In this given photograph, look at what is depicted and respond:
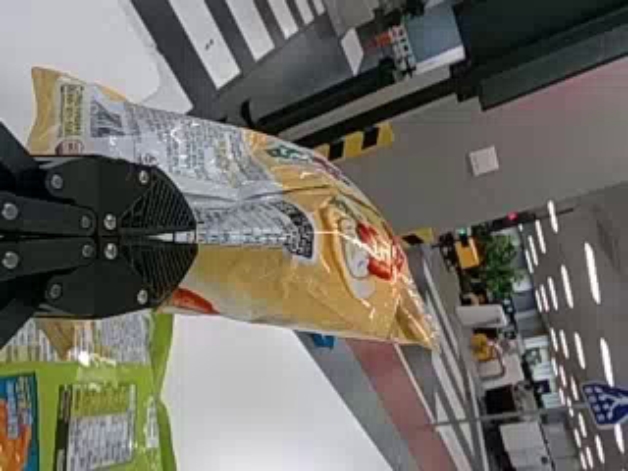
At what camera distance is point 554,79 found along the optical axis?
1278 mm

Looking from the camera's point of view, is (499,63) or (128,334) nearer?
(128,334)

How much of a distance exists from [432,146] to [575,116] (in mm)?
660

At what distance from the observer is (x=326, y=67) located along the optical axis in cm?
475.5

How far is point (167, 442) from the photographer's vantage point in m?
0.38

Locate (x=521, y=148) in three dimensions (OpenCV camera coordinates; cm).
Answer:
(101.1, -42.8, 204.0)

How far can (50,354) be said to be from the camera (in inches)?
12.05

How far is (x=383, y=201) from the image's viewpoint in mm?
2306

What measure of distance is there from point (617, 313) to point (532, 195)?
5.42 meters

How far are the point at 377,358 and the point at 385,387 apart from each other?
23.9cm

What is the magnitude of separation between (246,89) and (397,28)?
39.464 ft

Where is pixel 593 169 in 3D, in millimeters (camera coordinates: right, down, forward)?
(1355, -320, 2006)

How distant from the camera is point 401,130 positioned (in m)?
2.14

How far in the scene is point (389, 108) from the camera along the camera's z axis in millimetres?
1288

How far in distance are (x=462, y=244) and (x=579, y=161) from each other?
658.4 centimetres

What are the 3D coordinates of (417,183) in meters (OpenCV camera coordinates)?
(0.542, -0.274, 2.223)

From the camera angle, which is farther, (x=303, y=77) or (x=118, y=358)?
(x=303, y=77)

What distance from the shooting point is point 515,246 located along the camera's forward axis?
8251mm

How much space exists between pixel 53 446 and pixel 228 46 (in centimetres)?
262.6

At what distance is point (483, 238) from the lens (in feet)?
27.19

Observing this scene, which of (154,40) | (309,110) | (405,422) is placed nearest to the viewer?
(154,40)

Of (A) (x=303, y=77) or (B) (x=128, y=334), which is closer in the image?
(B) (x=128, y=334)

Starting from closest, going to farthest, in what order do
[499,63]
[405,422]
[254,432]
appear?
[254,432]
[499,63]
[405,422]
